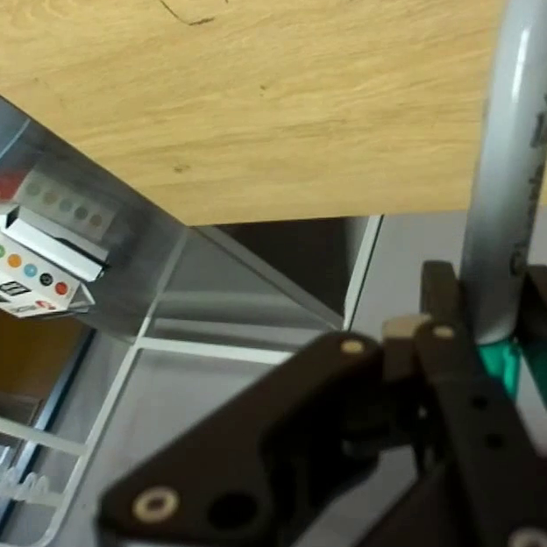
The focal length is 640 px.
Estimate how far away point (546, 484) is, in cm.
7.9
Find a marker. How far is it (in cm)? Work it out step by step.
Location: (520, 139)
Edge pixels: (474, 173), (540, 183)
Span in pixels = √((540 - 474)² + (183 - 173)²) = 67 px
Physical span ≈ 1.4 cm
Distance from the camera = focal length · physical span / span in pixels = 640 · 1.4 / 67 = 13.4 cm
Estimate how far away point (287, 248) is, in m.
1.007
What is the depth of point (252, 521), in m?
0.085
